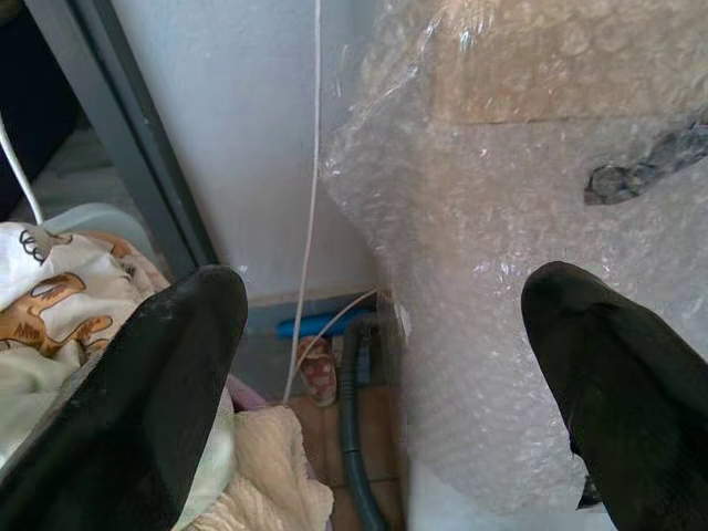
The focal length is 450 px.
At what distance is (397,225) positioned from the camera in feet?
0.75

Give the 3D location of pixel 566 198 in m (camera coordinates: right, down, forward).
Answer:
(0.086, -0.027, 0.184)

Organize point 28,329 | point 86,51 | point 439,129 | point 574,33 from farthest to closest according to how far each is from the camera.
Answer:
point 86,51 → point 28,329 → point 439,129 → point 574,33

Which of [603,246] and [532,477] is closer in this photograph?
[603,246]

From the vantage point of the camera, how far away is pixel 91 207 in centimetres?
38.0

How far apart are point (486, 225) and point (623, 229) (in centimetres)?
5.8

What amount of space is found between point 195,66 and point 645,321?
29.66 inches

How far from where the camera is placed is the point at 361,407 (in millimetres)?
879

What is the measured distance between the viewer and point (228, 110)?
0.74 m

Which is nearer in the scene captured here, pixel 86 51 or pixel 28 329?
pixel 28 329

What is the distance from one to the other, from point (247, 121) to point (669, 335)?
0.77 meters

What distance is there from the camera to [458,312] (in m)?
0.24

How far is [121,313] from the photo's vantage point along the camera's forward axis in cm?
30.4

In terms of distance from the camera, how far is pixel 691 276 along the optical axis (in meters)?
0.21

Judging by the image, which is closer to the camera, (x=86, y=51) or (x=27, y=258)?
(x=27, y=258)

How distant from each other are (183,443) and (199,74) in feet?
2.43

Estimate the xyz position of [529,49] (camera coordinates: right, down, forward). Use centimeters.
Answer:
(5.7, -7.2, 14.9)

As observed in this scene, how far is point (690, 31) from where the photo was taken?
0.474 feet

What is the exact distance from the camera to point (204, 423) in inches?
3.07

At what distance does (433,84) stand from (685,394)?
0.13 meters

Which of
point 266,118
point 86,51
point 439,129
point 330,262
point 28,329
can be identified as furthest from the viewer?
point 330,262

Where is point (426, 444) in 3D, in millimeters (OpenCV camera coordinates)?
(48, 127, 317)

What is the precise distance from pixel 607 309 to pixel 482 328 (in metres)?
0.17
